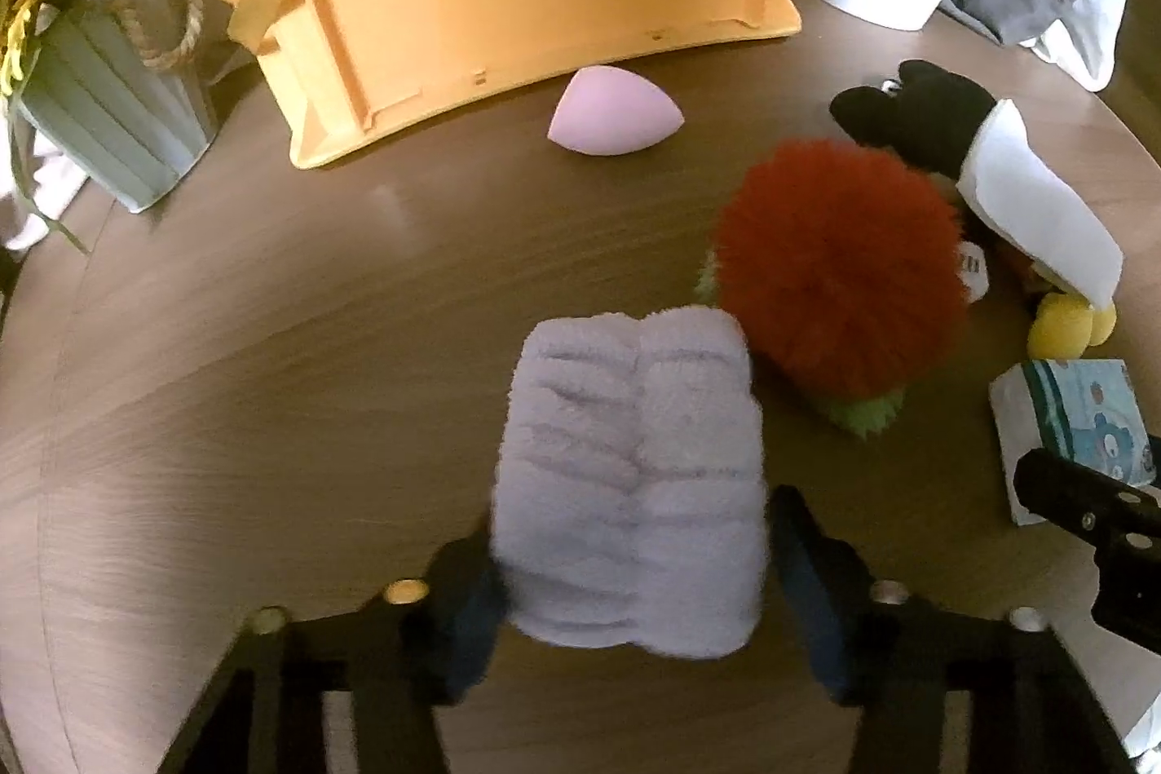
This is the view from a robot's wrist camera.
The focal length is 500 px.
In the photo, does the towel located at (632, 488) lie right or left of the red knitted flower?
Answer: Left.
The red knitted flower is the goal: which vertical direction on screen gets the towel located at (632, 488) there?
Answer: Up.
Would you say the towel located at (632, 488) is narrower than 0.9 inches?
Answer: No.
